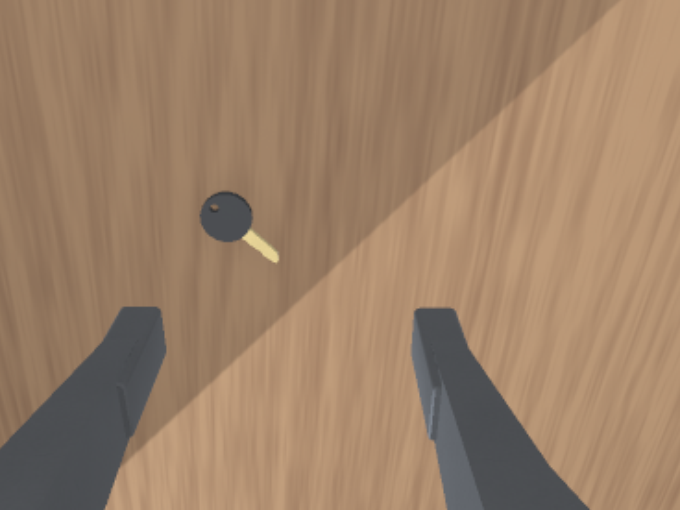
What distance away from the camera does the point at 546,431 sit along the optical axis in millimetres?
345

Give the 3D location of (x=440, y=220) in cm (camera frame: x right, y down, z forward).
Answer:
(4.5, -1.5, 28.4)

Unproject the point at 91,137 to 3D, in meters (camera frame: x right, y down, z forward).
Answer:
(-0.105, -0.050, 0.259)

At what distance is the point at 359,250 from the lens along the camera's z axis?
11.37 inches

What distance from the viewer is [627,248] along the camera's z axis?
0.295 meters

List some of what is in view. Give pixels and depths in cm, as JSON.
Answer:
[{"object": "key", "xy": [233, 222], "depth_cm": 27.5}]

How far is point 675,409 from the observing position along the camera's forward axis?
34.1 cm

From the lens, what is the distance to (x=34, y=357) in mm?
308

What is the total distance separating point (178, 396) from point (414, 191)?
0.163 meters

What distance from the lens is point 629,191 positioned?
0.282 m

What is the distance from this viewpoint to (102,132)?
25.8 centimetres

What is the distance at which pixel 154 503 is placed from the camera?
35.9 cm

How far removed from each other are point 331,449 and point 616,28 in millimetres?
246

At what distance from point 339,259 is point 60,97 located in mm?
138
